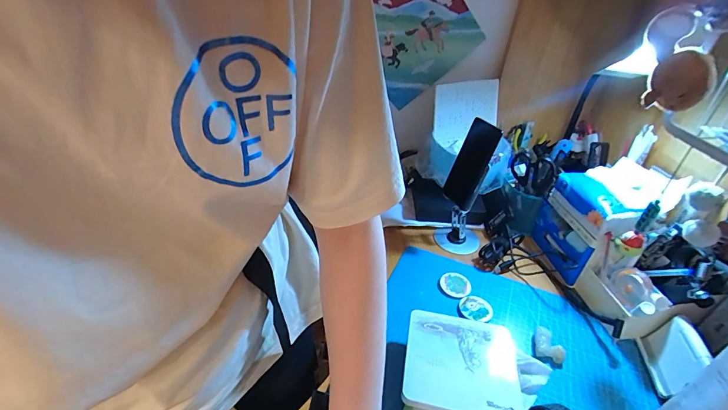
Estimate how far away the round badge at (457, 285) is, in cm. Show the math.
Edge pixels: (438, 285), (471, 285)
Actual size ≈ 6.0 cm
Size in the image = 471 − 438 = 33 px
Focal length ≈ 360 px
Distance from the camera = focal length × actual size / size in the image = 360 × 6.0 / 33 = 65.5 cm
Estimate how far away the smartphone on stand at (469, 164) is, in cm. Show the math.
Edge pixels: (490, 123), (454, 203)
Actual size ≈ 16.7 cm
Size in the image = √((490 − 454)² + (203 − 123)²) = 88 px
Distance from the camera = focal length × actual size / size in the image = 360 × 16.7 / 88 = 68.3 cm
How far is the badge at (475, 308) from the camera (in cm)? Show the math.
Edge pixels: (457, 305), (493, 313)
Actual size ≈ 6.4 cm
Size in the image = √((493 − 457)² + (313 − 305)²) = 37 px
Distance from the camera = focal length × actual size / size in the image = 360 × 6.4 / 37 = 62.3 cm
